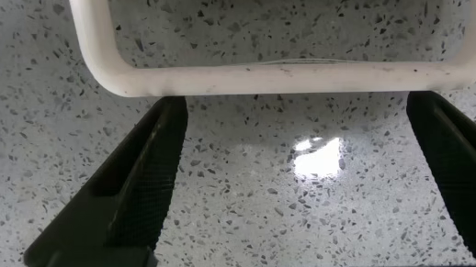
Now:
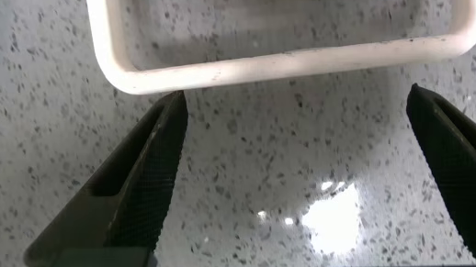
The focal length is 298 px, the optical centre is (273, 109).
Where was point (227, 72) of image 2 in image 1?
moved
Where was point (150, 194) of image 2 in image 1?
on the gripper
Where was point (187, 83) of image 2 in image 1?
moved
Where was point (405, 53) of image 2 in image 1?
moved
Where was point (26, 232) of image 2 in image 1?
out of view
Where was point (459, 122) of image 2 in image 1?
on the gripper
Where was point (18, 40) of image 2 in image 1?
out of view
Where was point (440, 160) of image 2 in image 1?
on the gripper
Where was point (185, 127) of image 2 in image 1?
on the gripper
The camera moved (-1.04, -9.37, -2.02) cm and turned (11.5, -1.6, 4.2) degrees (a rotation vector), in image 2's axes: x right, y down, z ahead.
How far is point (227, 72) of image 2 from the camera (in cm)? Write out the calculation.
In image 1: it moved, so can't triangulate
Depth: about 11.2 cm
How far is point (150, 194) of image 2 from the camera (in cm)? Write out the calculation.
In image 1: it moves with the camera, so can't triangulate
Depth: about 8.2 cm
